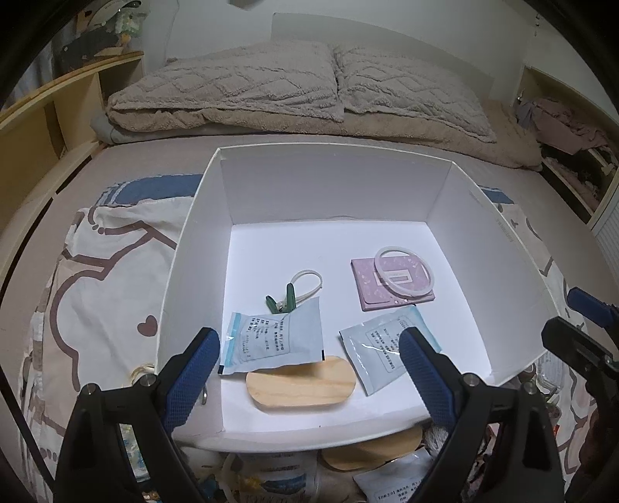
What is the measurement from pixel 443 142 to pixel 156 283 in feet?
2.85

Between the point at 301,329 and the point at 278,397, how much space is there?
0.196 feet

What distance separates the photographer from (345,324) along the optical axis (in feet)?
0.77

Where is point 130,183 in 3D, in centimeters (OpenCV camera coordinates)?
(-34.5, -16.1, 35.1)

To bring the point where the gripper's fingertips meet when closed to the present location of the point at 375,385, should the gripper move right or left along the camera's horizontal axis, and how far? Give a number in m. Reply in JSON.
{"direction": "right", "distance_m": 0.063}

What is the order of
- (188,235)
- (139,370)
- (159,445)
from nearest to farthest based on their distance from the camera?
(159,445)
(188,235)
(139,370)

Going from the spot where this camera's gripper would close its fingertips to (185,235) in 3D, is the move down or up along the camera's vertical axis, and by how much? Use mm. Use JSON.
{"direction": "up", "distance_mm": 56}

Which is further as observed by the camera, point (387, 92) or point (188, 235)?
point (387, 92)

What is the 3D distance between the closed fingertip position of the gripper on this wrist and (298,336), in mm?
54

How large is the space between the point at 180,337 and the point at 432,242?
0.34 metres

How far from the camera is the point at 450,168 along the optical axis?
0.27 m

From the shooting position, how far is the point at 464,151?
2.112ft

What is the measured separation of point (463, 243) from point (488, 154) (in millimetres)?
743

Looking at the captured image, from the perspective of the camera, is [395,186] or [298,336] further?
[395,186]

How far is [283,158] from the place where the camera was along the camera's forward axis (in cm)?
24.4

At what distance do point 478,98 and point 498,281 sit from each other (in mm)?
1024

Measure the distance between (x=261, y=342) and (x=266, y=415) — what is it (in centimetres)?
6.8

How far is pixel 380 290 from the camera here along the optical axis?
0.848 ft

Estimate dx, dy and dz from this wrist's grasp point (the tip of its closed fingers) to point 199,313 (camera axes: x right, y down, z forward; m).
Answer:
(-0.082, 0.002, 0.035)

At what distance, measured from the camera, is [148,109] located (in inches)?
17.66

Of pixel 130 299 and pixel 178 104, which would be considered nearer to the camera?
pixel 130 299

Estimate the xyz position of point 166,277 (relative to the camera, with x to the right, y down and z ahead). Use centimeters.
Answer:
(-16.9, 1.4, 25.0)

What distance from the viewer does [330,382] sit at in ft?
0.59

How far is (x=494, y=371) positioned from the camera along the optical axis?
0.643ft

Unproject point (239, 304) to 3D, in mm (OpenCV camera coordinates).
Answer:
(-72, 41, 242)

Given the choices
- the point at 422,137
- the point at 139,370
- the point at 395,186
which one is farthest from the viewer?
the point at 422,137

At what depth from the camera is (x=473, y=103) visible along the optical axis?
2.032ft
